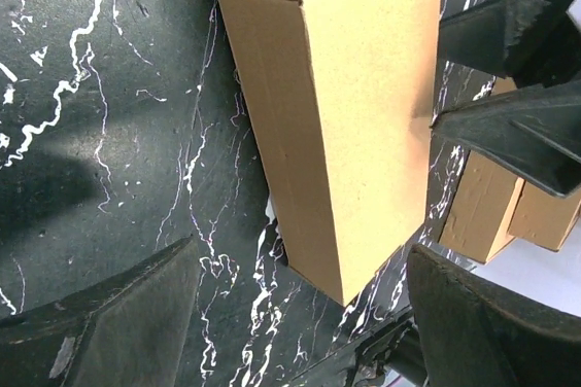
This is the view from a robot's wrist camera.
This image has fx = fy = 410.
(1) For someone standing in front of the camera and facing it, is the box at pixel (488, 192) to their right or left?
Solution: Left.
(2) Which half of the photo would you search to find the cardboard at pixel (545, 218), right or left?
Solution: Right.
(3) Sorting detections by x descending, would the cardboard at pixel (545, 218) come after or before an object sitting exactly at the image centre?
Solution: Before.
